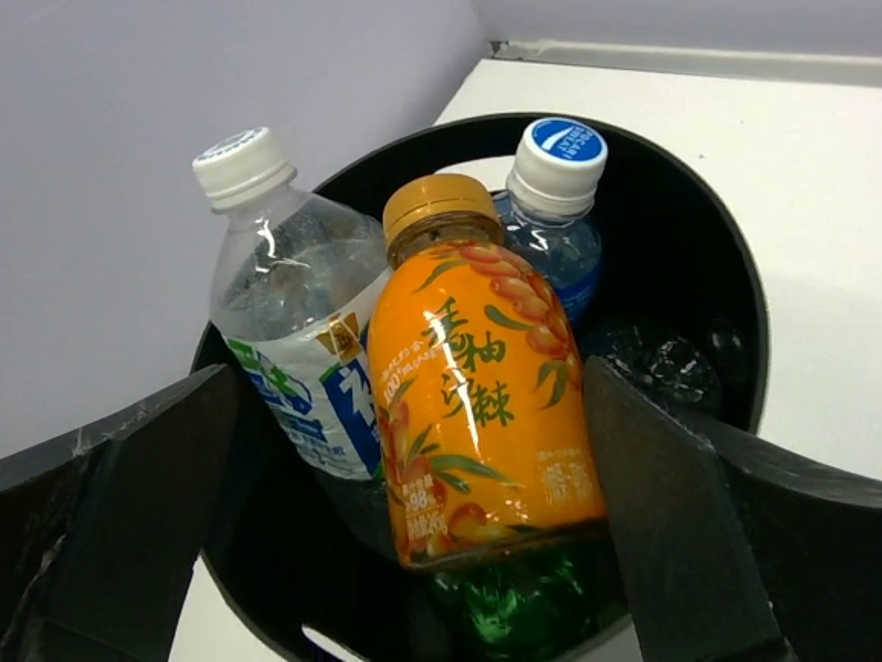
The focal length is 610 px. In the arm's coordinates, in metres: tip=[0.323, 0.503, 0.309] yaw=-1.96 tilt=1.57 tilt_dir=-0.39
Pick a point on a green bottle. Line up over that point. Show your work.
Green bottle: pixel (536, 604)
Going straight down, the gripper lands at: (421, 394)
Error right in the picture ≈ 0.011 m
Error up in the picture ≈ -0.041 m
Picture right, in the arm's axes = (cos(yaw), sin(yaw)) = (cos(-1.96), sin(-1.96)) = (-0.379, -0.925)
Picture up, in the arm's axes = (-sin(yaw), cos(yaw)) = (0.925, -0.379)
Move = error right * picture right + error up * picture up = 0.011 * (-0.379, -0.925) + (-0.041) * (0.925, -0.379) = (-0.042, 0.005) m
Goal = tip + move = (0.323, 0.503) + (-0.042, 0.005) = (0.281, 0.508) m
Length of the move = sqrt((-0.042)^2 + 0.005^2) = 0.042 m
Lined up before moving (within 0.02 m)? 0.042 >= 0.02, so no
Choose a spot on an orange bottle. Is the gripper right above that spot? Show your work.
Orange bottle: pixel (475, 363)
Going straight down, the gripper lands at: (421, 394)
Error right in the picture ≈ 0.015 m
Error up in the picture ≈ 0.005 m
Picture right, in the arm's axes = (cos(yaw), sin(yaw)) = (cos(-1.96), sin(-1.96)) = (-0.379, -0.925)
Picture up, in the arm's axes = (-sin(yaw), cos(yaw)) = (0.925, -0.379)
Move = error right * picture right + error up * picture up = 0.015 * (-0.379, -0.925) + 0.005 * (0.925, -0.379) = (-0.001, -0.016) m
Goal = tip + move = (0.323, 0.503) + (-0.001, -0.016) = (0.322, 0.487) m
Length of the move = sqrt((-0.001)^2 + (-0.016)^2) = 0.016 m
Lined up (within 0.02 m)? 0.016 < 0.02, so yes
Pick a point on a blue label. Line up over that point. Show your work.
Blue label: pixel (566, 139)
Going straight down, the gripper lands at: (421, 394)
Error right in the picture ≈ 0.051 m
Error up in the picture ≈ 0.090 m
Picture right, in the arm's axes = (cos(yaw), sin(yaw)) = (cos(-1.96), sin(-1.96)) = (-0.379, -0.925)
Picture up, in the arm's axes = (-sin(yaw), cos(yaw)) = (0.925, -0.379)
Move = error right * picture right + error up * picture up = 0.051 * (-0.379, -0.925) + 0.090 * (0.925, -0.379) = (0.064, -0.081) m
Goal = tip + move = (0.323, 0.503) + (0.064, -0.081) = (0.387, 0.422) m
Length of the move = sqrt(0.064^2 + (-0.081)^2) = 0.103 m
Lined up before moving (within 0.02 m)? 0.103 >= 0.02, so no
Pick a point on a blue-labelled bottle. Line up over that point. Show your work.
Blue-labelled bottle: pixel (545, 203)
Going straight down, the gripper lands at: (421, 394)
Error right in the picture ≈ 0.038 m
Error up in the picture ≈ 0.077 m
Picture right, in the arm's axes = (cos(yaw), sin(yaw)) = (cos(-1.96), sin(-1.96)) = (-0.379, -0.925)
Picture up, in the arm's axes = (-sin(yaw), cos(yaw)) = (0.925, -0.379)
Move = error right * picture right + error up * picture up = 0.038 * (-0.379, -0.925) + 0.077 * (0.925, -0.379) = (0.057, -0.064) m
Goal = tip + move = (0.323, 0.503) + (0.057, -0.064) = (0.380, 0.439) m
Length of the move = sqrt(0.057^2 + (-0.064)^2) = 0.086 m
Lined up before moving (within 0.02 m)? 0.086 >= 0.02, so no
